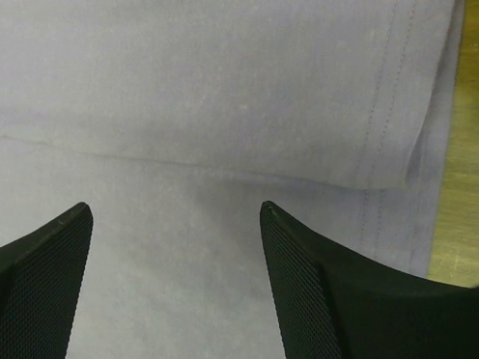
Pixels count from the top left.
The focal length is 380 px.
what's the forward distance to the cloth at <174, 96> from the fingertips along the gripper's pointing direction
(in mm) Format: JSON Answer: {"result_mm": 69}
